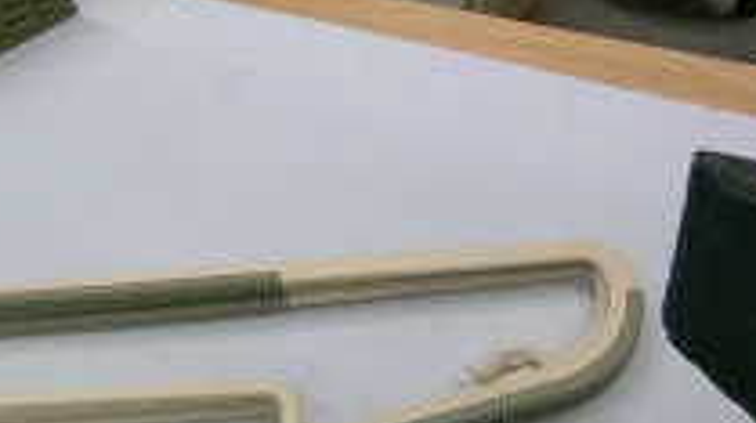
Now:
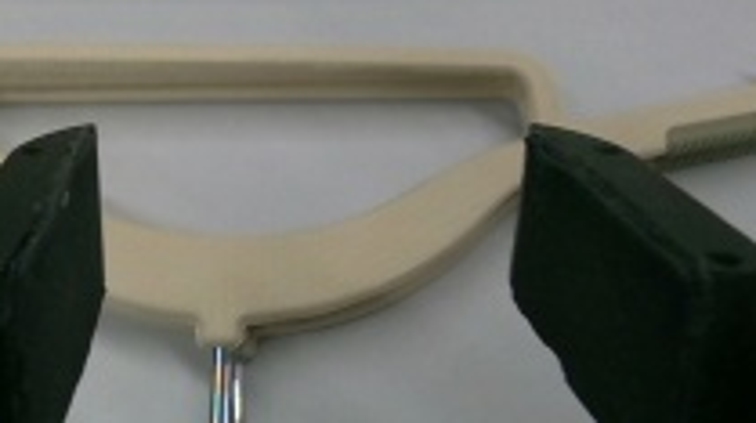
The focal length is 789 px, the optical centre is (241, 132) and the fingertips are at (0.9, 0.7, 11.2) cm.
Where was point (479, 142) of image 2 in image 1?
out of view
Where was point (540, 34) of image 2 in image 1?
[311, 360]
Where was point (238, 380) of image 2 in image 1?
out of view
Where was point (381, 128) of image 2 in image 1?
out of view
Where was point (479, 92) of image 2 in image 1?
[256, 411]
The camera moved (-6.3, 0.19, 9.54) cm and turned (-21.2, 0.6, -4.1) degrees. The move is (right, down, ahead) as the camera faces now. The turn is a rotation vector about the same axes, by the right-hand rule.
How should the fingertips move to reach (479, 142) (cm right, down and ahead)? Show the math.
Match in image 1: out of view, so can't triangulate
Depth ≈ 19.6 cm
Right of the camera = (x - centre x) · depth / focal length = (479 - 241) · 19.6 / 789 = 5.9 cm
Down from the camera = (y - centre y) · depth / focal length = (142 - 132) · 19.6 / 789 = 0.2 cm
Offset = (right, down, depth) - fingertips = (5.9, 0.2, 19.6) - (0.9, 0.7, 11.2) = (5.0, -0.5, 8.4) cm
Would closing now pinch that exact spot? no
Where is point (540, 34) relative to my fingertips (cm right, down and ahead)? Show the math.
Match in image 1: (311, 360)
Lens distortion: small
Without the rotation = (311, 360) rotated by (21.2, -0.6, 4.1) degrees = (295, 66)
Shift in x = 295 - 540 = -245 px
Pixels from centre = 295 - 241 = 54 px
Depth = (focal length · move right - pixels from centre · move ahead) / shift = (789 · (-6.3) - 54 · 9.54) / (-245) = (-4970.7 - 515.16) / (-245) = -5485.86 / (-245) = 22.4 cm
Right of the camera = (x - centre x) · depth / focal length = (540 - 241) · 22.4 / 789 = 8.5 cm
Down from the camera = (y - centre y) · depth / focal length = (34 - 132) · 22.4 / 789 = -2.8 cm
Offset = (right, down, depth) - fingertips = (8.5, -2.8, 22.4) - (0.9, 0.7, 11.2) = (7.6, -3.5, 11.2) cm
Would closing now pinch that exact spot? no
